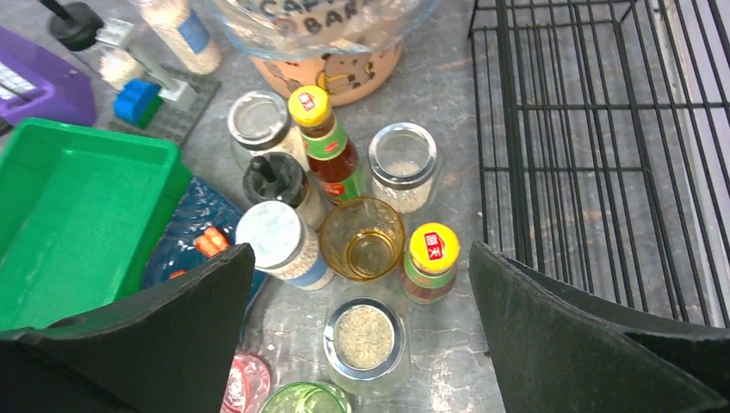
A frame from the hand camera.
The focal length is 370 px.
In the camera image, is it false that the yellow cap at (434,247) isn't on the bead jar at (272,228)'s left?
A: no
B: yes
A
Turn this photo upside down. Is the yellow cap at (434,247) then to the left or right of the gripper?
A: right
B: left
B
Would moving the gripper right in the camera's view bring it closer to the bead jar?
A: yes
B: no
B
